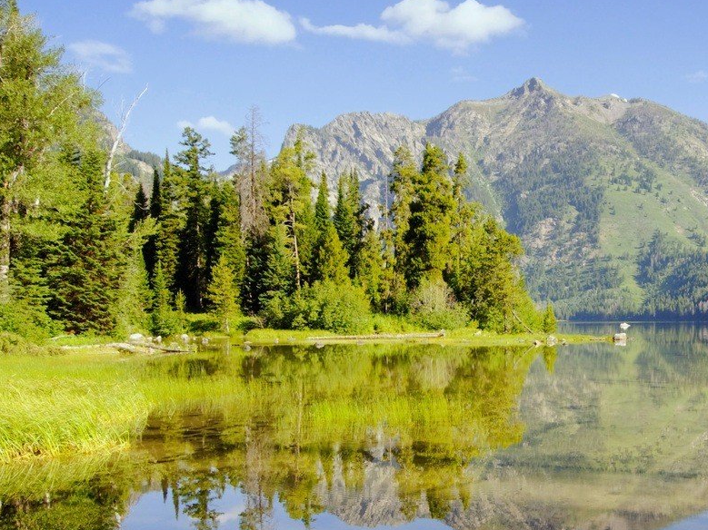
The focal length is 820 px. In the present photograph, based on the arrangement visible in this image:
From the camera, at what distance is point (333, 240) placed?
227 ft

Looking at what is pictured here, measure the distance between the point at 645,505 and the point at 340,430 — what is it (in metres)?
10.1

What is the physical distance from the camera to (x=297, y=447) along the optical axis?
752 inches

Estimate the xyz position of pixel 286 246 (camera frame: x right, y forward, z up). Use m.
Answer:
(-5.08, 71.68, 1.47)

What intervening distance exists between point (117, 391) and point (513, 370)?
22792 millimetres

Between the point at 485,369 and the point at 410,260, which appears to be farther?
the point at 410,260

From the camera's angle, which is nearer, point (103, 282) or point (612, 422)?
point (612, 422)

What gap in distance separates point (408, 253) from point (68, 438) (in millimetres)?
58007

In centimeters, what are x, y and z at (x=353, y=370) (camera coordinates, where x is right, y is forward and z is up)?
(15, 3937, -502)

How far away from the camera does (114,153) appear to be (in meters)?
60.9

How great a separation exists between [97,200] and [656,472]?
4711cm

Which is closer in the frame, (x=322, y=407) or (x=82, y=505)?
(x=82, y=505)

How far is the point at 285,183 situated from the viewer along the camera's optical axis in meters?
77.0

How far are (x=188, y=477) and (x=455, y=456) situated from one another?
5.33 meters

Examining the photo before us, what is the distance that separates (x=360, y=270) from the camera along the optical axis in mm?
73732

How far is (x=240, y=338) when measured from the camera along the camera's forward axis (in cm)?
6361

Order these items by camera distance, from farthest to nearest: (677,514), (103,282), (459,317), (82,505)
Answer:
1. (459,317)
2. (103,282)
3. (82,505)
4. (677,514)

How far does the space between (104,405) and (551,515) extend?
489 inches

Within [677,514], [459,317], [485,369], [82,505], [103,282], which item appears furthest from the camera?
[459,317]

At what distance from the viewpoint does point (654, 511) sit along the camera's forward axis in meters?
12.1

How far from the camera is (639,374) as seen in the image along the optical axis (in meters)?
39.7

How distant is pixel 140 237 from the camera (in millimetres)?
58406

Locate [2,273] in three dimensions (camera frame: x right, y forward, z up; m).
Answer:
(-16.33, 44.67, -0.53)
